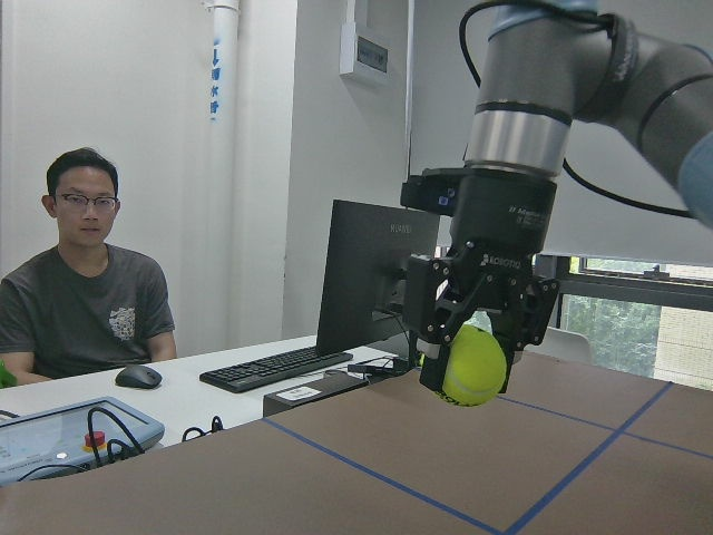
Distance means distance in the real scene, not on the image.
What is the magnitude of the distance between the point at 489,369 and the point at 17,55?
248.0 cm

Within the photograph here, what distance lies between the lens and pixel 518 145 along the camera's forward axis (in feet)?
1.16

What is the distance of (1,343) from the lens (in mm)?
1337

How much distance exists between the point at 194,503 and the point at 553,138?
49.3cm

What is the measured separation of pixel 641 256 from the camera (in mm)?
2186

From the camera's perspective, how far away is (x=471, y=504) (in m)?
0.58

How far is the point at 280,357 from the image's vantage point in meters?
1.44

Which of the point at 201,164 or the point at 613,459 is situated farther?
the point at 201,164

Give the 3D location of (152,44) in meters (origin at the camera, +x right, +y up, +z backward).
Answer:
(-0.994, 1.097, -2.510)

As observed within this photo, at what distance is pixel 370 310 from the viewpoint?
1.16m

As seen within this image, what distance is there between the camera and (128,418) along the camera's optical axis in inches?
36.63

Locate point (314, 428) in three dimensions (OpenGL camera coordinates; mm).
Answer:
(-61, -233, -757)

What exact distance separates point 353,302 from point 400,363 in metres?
0.39

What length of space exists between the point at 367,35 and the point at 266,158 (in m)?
0.81

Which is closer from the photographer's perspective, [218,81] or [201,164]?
[218,81]

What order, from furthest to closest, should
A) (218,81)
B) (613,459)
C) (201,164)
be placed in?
(201,164) > (218,81) > (613,459)

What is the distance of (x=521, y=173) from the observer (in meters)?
0.35

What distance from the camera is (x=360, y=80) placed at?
2645 millimetres

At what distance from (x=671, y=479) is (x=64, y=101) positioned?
252.4 cm

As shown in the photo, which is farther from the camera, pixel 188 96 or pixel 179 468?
pixel 188 96

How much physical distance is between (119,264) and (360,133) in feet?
4.95

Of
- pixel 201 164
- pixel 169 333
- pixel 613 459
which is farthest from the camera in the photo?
pixel 201 164

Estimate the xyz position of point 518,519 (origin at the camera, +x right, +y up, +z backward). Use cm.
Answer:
(17.3, -26.8, -55.2)
